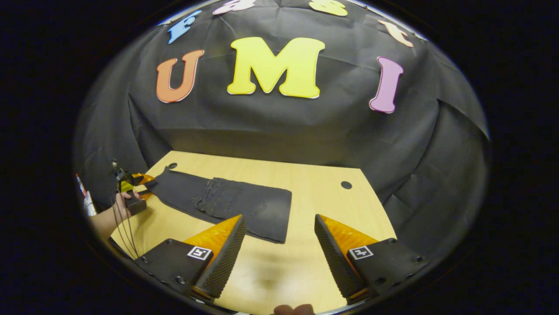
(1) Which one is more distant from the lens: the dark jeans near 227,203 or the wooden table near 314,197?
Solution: the wooden table
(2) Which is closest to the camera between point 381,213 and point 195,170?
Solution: point 381,213
